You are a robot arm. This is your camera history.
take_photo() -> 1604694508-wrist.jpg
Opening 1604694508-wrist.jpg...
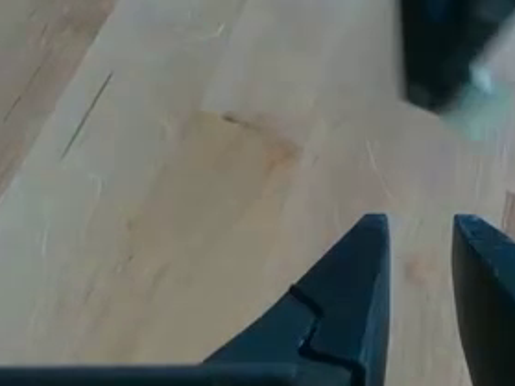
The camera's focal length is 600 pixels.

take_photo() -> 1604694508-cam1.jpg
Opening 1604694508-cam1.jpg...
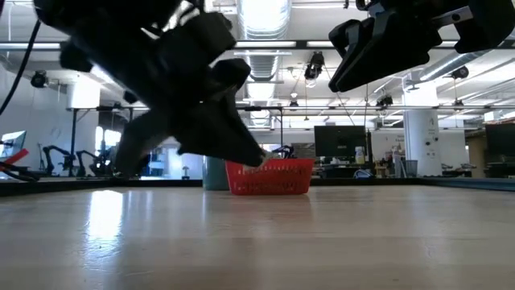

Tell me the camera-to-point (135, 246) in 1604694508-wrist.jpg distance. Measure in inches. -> Around 8.6 inches.
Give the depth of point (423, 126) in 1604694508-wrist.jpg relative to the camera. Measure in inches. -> Around 9.7 inches.
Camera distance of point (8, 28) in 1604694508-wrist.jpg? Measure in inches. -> Around 9.4 inches.
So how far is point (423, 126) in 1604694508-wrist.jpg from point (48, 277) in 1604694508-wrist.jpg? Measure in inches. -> Around 5.9 inches.
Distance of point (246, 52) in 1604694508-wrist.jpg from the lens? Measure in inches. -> Around 9.7 inches.
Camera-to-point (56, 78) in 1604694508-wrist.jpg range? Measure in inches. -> Around 9.2 inches.
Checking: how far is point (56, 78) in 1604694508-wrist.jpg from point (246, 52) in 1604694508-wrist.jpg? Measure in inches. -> Around 2.8 inches.
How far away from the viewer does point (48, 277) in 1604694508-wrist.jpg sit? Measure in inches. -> Around 8.3 inches.
